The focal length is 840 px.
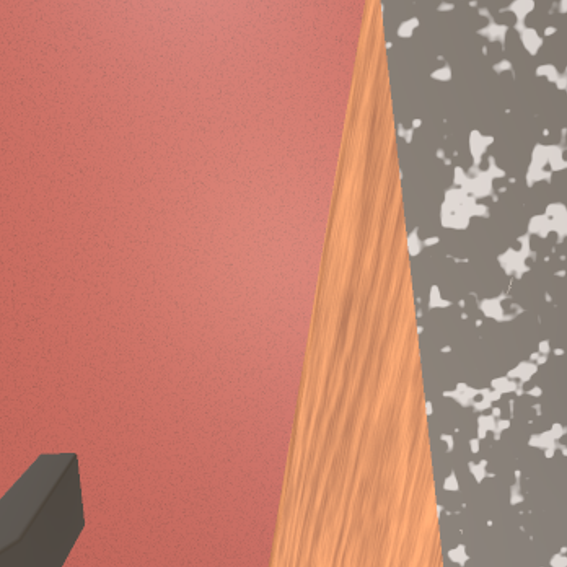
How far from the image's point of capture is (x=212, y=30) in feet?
2.896

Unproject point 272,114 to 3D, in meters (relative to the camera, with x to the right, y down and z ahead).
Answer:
(-0.011, -0.178, 0.899)

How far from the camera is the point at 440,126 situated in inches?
11.21

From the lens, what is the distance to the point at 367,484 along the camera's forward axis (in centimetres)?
32.2

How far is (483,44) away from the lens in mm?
277

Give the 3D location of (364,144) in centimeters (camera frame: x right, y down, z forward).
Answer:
(2.8, -4.8, 28.9)

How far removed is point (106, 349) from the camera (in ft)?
3.230

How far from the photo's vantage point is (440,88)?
282 millimetres

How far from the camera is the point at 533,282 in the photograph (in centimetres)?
29.5

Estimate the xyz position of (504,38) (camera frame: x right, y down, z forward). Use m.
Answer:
(0.073, -0.081, 0.276)

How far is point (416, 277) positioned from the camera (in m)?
0.299

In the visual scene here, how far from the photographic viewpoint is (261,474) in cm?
100.9
